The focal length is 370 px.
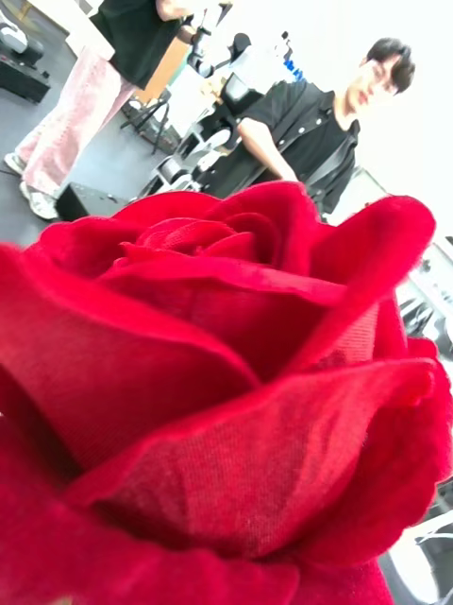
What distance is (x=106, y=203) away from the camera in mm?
2390

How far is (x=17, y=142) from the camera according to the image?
2.468 metres

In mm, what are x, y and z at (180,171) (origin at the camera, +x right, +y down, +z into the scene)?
(-264, -791, 2228)

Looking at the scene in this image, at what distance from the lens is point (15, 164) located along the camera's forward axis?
2.221 m

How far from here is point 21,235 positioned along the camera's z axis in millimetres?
1892

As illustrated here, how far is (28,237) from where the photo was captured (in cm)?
192.4

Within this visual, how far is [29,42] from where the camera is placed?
289.5 cm

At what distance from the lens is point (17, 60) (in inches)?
113.93

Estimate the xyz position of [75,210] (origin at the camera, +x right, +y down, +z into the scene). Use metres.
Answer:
(-0.886, -0.548, 2.187)

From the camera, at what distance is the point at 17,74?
2814mm

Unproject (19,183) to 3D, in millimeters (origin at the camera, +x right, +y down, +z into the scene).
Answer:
(-1213, -703, 2170)

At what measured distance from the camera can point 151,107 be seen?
504.2 centimetres
